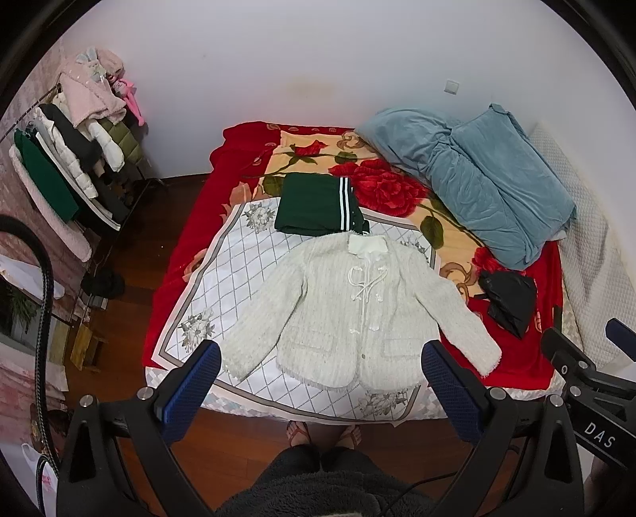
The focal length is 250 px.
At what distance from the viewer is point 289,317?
0.749 meters

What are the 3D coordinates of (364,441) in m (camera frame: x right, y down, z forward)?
(0.196, 0.787, 0.890)

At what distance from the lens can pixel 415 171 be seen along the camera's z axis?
1008 mm

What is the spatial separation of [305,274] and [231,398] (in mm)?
473

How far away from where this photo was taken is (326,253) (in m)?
0.855

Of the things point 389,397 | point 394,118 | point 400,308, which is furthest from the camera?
point 394,118

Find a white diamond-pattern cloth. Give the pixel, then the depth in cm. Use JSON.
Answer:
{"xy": [239, 271], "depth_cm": 82.2}

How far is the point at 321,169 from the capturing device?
1.092 meters

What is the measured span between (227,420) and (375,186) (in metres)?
1.285

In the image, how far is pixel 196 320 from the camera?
0.716 m

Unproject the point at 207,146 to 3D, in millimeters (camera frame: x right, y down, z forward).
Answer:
(-810, -859, 1432)

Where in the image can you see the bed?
(529, 358)

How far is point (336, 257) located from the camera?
85.4 cm

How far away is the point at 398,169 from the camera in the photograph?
110.1 centimetres

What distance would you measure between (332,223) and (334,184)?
0.186 m

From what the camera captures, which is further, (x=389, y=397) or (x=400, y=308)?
(x=400, y=308)

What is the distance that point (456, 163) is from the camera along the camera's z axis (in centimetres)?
89.0

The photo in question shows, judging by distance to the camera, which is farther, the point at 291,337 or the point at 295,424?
the point at 295,424

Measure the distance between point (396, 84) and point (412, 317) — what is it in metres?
1.209
